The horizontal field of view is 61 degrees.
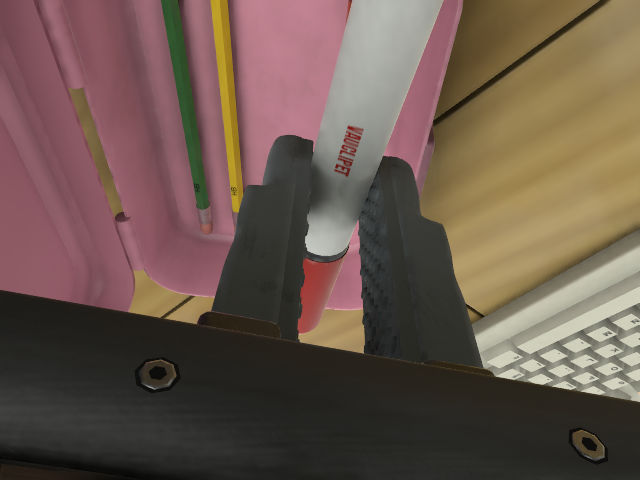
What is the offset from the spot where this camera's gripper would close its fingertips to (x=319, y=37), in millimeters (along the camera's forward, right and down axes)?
(79, -5, -68)

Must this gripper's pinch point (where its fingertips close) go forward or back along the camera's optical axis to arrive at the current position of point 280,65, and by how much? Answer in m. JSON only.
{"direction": "forward", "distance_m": 0.091}

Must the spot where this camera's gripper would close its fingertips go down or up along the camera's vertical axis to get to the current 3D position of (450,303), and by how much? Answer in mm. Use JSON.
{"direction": "down", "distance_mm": 29}

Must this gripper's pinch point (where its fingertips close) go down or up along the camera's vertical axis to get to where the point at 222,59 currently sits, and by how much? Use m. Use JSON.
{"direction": "up", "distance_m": 0.060}

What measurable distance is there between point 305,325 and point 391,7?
0.115 metres

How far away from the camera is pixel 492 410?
0.214ft

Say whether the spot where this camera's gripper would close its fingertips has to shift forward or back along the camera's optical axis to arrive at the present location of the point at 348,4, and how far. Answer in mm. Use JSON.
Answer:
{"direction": "forward", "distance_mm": 61}

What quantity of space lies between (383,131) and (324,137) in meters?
0.014

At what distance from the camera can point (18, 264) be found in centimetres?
25.1

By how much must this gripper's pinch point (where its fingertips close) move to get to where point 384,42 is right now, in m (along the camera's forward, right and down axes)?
(-0.047, 0.008, -0.021)

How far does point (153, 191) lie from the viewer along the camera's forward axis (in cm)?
29.3

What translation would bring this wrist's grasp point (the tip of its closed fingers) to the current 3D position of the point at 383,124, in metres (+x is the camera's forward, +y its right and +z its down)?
(-0.031, 0.009, -0.008)

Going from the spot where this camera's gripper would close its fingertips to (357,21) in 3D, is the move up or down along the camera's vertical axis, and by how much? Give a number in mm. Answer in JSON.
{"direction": "up", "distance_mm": 25}

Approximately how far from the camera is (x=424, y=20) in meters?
0.102

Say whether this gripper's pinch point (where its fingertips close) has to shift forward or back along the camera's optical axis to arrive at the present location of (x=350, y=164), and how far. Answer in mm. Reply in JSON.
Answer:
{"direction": "back", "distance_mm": 23}

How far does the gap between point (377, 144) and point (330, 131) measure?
0.037ft

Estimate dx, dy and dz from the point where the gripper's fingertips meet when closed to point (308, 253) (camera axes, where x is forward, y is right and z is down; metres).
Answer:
(0.005, -0.008, 0.021)

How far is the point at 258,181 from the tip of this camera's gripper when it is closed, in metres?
0.153

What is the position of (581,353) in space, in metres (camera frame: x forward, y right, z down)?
(0.372, 0.179, 0.078)

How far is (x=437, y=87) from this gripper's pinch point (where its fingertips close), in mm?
73
